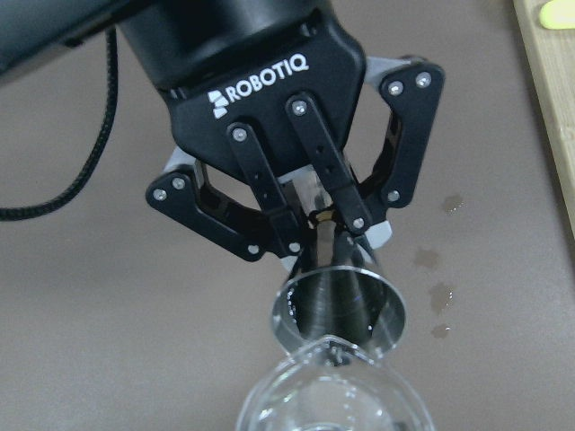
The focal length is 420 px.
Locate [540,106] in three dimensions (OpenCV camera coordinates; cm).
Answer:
(21.1, -9.1, 34.8)

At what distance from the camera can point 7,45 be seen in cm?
10.1

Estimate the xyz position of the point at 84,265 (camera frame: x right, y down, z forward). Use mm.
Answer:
(-194, 49, 396)

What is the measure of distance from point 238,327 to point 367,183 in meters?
0.234

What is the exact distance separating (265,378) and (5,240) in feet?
0.946

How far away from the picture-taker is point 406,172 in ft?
0.555

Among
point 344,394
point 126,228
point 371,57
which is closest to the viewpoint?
point 344,394

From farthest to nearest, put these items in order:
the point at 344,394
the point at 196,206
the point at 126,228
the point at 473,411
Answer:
the point at 126,228 > the point at 473,411 > the point at 196,206 > the point at 344,394

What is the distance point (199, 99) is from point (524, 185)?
29.8cm

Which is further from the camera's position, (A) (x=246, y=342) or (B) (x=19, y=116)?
(B) (x=19, y=116)

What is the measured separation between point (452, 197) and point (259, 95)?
0.248 meters

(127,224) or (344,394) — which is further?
(127,224)

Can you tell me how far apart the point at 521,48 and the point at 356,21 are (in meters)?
0.143

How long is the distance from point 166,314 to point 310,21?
311 mm

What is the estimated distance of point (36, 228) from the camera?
40.4 cm

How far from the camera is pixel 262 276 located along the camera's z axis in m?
0.373

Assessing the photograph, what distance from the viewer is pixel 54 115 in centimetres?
40.8

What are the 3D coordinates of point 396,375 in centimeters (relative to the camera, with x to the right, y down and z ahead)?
(9.2, 13.7, 35.2)

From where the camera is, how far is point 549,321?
0.339 m

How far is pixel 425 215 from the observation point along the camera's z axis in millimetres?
356

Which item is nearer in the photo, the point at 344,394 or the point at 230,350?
the point at 344,394

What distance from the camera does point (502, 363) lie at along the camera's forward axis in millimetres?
343

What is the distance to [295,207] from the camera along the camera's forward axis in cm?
18.6
